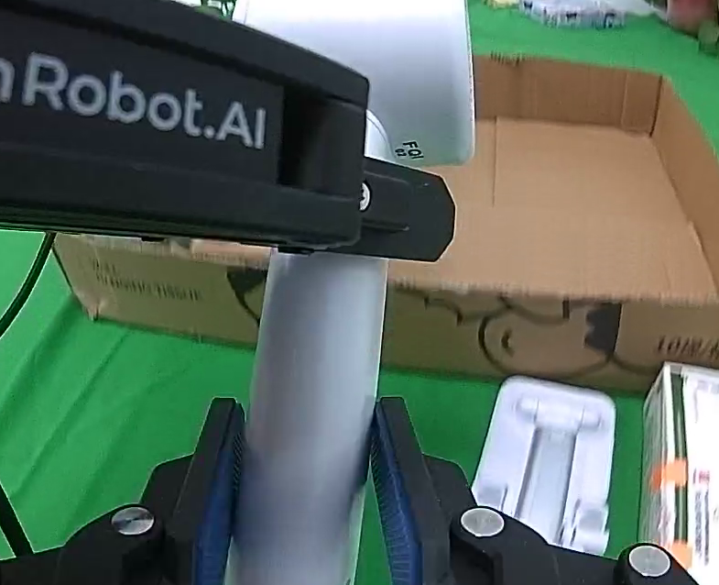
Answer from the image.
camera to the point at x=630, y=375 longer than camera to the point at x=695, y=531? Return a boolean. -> true
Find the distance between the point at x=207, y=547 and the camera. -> around 8.0 centimeters
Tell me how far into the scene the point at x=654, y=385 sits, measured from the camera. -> around 29.9 centimeters
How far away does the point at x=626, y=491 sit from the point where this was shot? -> around 26.9 centimeters
